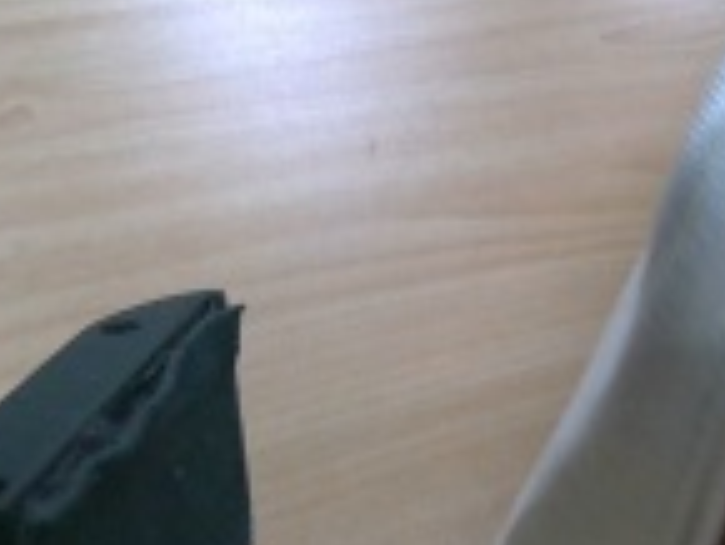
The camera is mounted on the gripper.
extra camera distance the surface at (452, 7) compared to the surface at (157, 272) (mm) ... 81
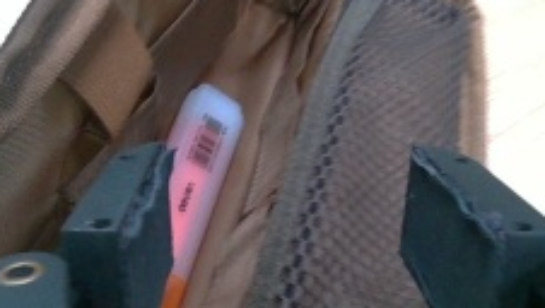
extra camera distance the surface at (365, 87) compared to the surface at (360, 270) (mm) ... 38
